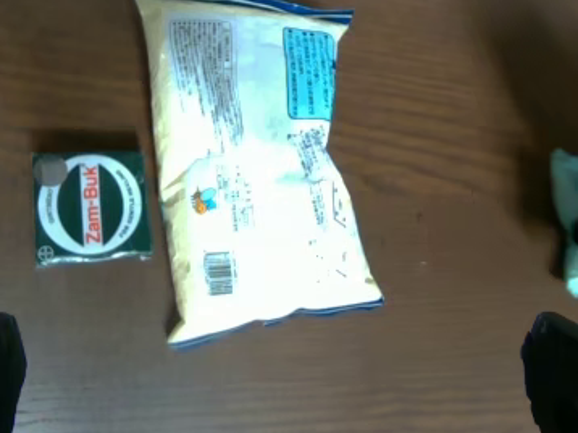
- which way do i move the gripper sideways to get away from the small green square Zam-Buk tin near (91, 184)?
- right
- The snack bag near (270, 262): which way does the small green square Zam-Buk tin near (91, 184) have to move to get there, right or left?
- right
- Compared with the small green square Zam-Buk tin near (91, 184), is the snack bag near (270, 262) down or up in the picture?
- down
